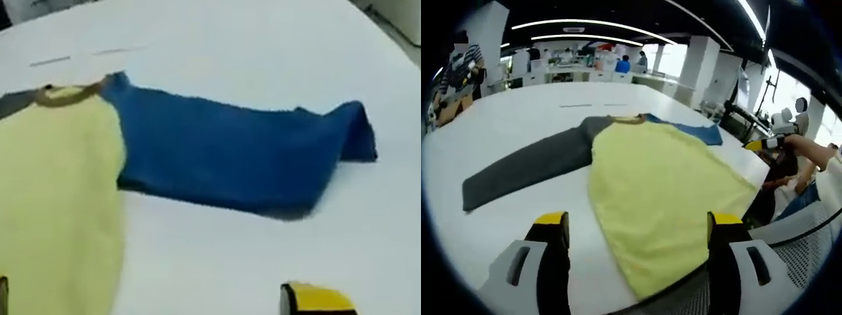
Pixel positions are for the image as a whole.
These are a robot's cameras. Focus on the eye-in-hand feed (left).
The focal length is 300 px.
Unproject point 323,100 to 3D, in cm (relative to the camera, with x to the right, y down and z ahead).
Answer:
(13.0, -6.1, 31.9)

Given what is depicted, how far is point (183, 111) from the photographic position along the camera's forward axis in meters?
0.326

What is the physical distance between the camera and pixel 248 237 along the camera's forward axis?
0.205 meters

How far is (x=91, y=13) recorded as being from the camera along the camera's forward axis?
0.859 m

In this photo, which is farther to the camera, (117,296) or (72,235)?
(72,235)

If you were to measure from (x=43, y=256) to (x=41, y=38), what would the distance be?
0.794m

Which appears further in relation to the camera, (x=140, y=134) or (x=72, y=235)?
(x=140, y=134)

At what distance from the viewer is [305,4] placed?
0.614 m

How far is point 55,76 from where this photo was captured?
0.476 m

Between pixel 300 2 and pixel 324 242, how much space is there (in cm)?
63.3

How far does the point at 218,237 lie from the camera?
20.8 centimetres

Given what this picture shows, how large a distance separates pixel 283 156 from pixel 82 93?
29.0cm

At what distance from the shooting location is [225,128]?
29.7cm

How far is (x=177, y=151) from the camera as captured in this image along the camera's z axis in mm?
276

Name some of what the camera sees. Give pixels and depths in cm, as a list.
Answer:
- small brown-edged collar (65,93): 39.5 cm

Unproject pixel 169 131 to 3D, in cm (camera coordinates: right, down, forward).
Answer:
(-4.1, -2.6, 30.0)

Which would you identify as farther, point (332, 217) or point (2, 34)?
point (2, 34)

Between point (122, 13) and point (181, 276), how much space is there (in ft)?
2.617
